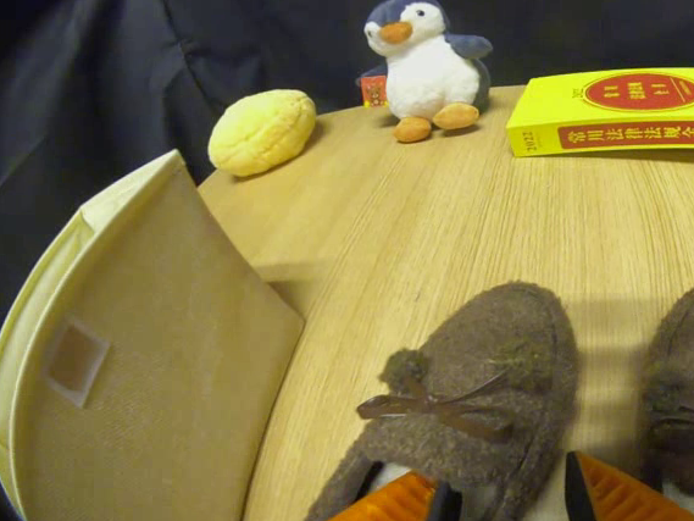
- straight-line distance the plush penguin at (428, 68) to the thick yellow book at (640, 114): 10 in
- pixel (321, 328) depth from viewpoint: 12 in
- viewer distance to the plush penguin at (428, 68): 17 in
